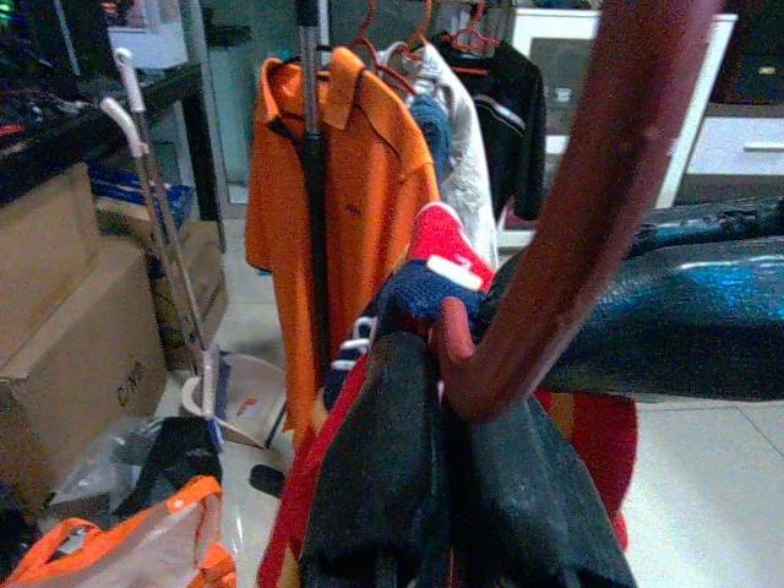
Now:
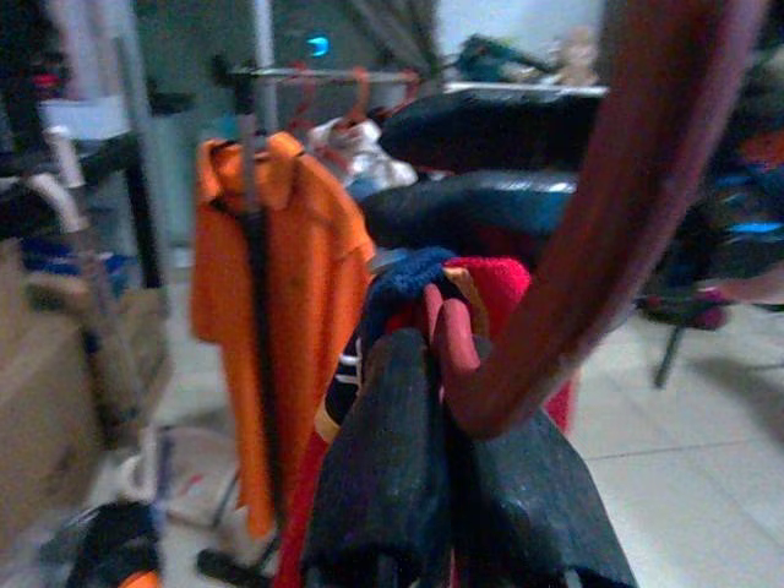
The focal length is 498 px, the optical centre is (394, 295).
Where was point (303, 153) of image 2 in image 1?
[364, 70]
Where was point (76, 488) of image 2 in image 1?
[143, 401]
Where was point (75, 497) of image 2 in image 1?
[143, 409]
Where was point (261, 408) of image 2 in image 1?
[314, 334]
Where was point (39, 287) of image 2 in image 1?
[107, 212]
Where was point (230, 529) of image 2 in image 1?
[280, 450]
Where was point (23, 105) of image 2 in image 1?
[88, 29]
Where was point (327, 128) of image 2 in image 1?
[388, 52]
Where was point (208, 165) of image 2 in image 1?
[267, 87]
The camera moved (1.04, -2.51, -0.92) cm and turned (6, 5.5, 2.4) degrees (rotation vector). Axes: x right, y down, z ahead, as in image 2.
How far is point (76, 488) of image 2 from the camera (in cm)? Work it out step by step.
In image 1: (143, 401)
Lens distortion: small
With the camera's turn undone = (143, 401) rotated by (-6, -5.5, -2.4) degrees = (77, 477)
Disparity in y = 477 − 488 = -11 px
Pixels from centre = 477 − 295 = 182 px
Depth = (focal length × move down − pixels from centre × move ahead) / disparity = (498 × (-2.51) − 182 × (-0.92)) / (-11) = (-1249.98 − (-167.44)) / (-11) = -1082.54 / (-11) = 98.4 cm
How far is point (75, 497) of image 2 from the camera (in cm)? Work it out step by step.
In image 1: (143, 409)
Lens distortion: small
With the camera's turn undone = (143, 409) rotated by (-6, -5.5, -2.4) degrees = (77, 486)
Disparity in y = 486 − 497 = -11 px
Pixels from centre = 486 − 295 = 191 px
Depth = (focal length × move down − pixels from centre × move ahead) / disparity = (498 × (-2.51) − 191 × (-0.92)) / (-11) = (-1249.98 − (-175.72)) / (-11) = -1074.26 / (-11) = 97.7 cm
